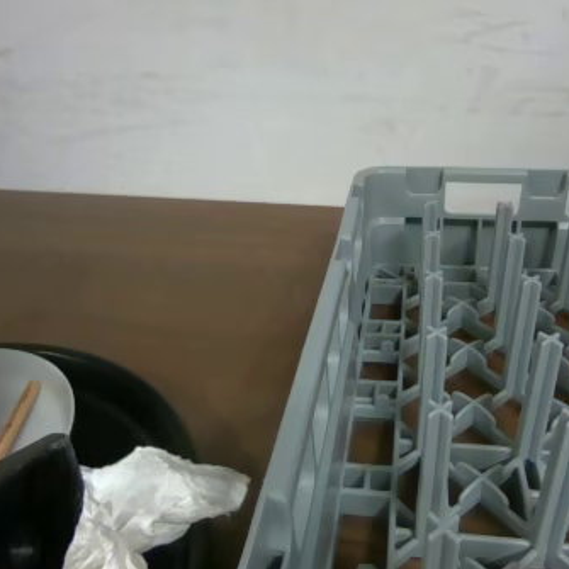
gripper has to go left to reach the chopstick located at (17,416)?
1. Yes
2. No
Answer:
1
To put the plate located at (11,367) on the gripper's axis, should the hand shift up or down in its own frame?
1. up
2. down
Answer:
2
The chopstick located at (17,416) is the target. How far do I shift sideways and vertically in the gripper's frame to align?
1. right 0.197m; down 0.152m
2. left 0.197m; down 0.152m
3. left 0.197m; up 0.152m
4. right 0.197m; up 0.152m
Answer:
2
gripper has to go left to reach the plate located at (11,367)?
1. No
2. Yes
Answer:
2
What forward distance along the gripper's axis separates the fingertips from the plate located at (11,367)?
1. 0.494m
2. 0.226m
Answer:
2
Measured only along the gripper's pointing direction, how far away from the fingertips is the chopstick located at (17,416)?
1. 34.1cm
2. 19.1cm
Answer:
2
